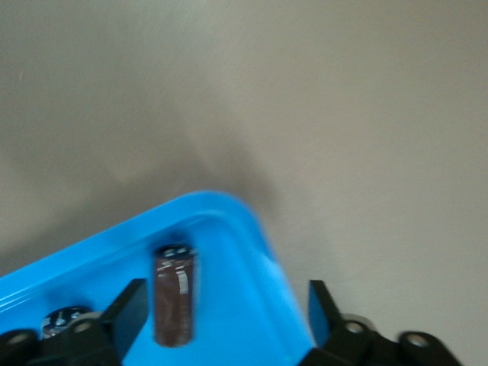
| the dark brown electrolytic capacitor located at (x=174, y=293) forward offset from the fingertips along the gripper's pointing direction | 0.6 inches. |
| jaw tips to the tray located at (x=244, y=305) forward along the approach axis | 1.9 inches. |
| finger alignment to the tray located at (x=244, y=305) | Right: 0.3 inches, down: 1.1 inches. |
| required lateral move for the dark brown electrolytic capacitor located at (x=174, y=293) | Left. |
